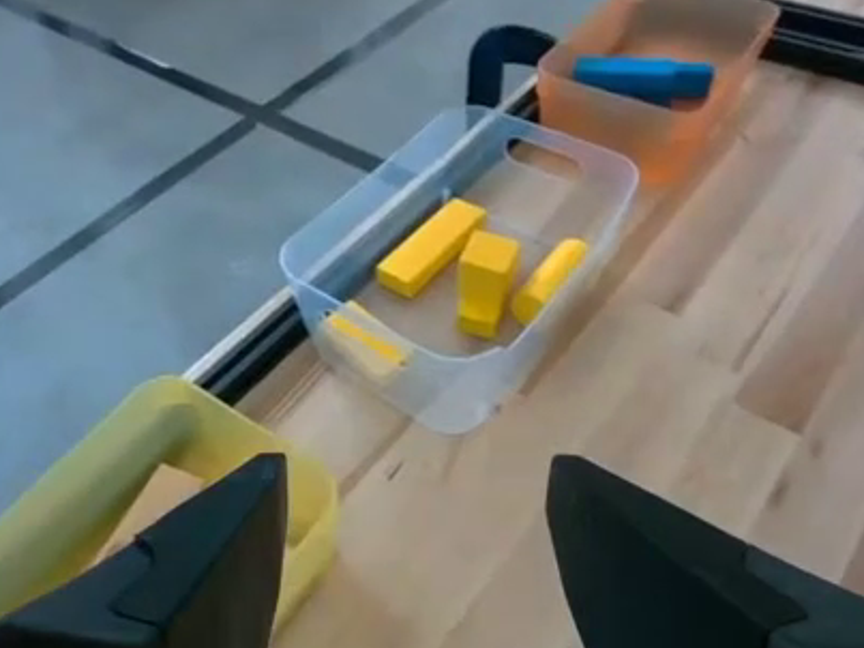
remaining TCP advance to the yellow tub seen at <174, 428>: 0.254 meters
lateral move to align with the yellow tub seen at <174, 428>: 0.118 meters to the left
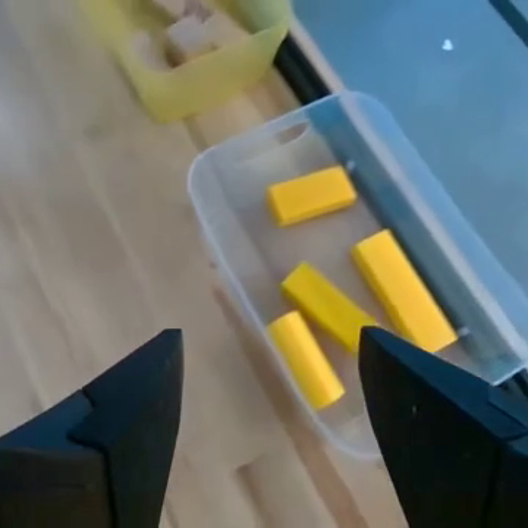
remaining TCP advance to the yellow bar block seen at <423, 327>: 0.191 meters
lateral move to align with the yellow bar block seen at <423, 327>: 0.120 meters to the right
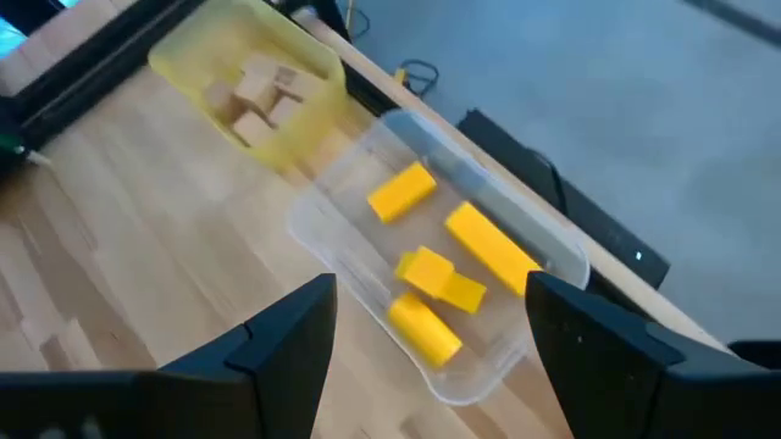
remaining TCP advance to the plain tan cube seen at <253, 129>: 0.334 meters
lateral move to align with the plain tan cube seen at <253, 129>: 0.166 meters to the left
